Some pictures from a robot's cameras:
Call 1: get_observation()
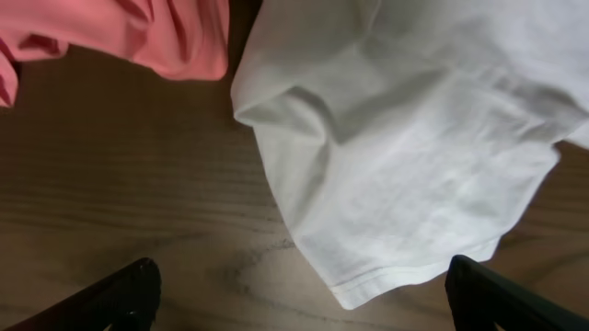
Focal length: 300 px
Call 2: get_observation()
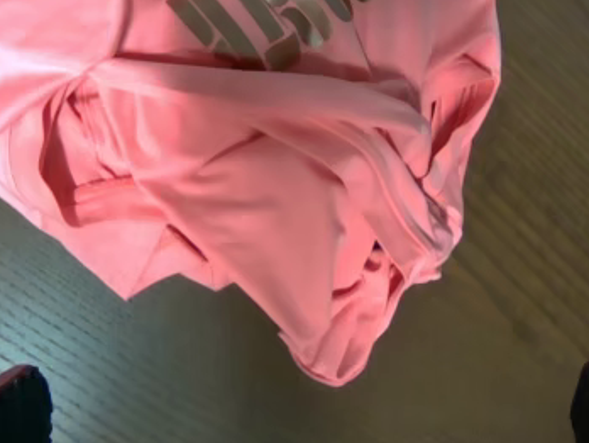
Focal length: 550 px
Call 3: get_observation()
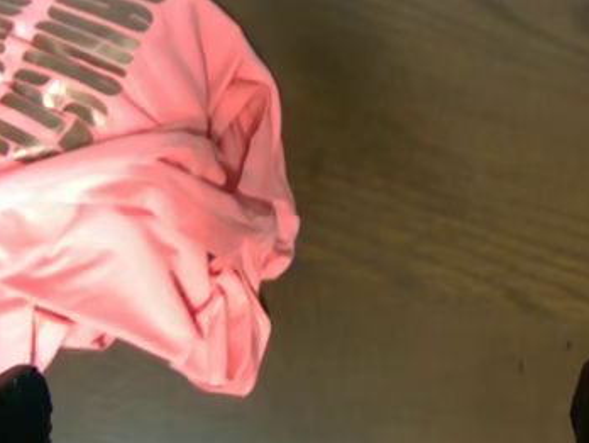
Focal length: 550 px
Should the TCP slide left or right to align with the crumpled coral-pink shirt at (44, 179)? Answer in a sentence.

Relative to the gripper, the crumpled coral-pink shirt at (44, 179) is on the left.

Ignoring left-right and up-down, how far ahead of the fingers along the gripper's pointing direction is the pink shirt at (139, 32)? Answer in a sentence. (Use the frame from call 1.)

Only counting the approach direction, the pink shirt at (139, 32) is forward of the fingertip plane by 0.085 metres.

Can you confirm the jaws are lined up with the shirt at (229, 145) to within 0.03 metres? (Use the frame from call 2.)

No

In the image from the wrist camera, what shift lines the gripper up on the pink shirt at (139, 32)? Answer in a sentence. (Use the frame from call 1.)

To line the gripper up with the pink shirt at (139, 32), it should move 0.075 metres left and 0.067 metres up.

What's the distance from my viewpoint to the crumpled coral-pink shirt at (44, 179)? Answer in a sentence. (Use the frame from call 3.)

Along the camera's viewing axis, the crumpled coral-pink shirt at (44, 179) is 0.307 metres out.

